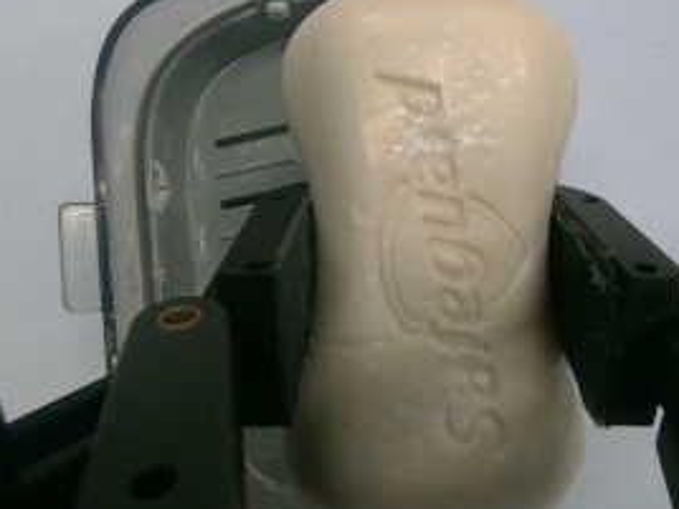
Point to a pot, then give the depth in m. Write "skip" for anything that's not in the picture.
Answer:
skip
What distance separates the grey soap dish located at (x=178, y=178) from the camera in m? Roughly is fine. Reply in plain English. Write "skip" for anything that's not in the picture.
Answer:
The camera is 0.13 m from the grey soap dish located at (x=178, y=178).
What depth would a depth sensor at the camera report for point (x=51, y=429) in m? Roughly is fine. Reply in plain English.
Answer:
Point (x=51, y=429) sits about 0.07 m away.
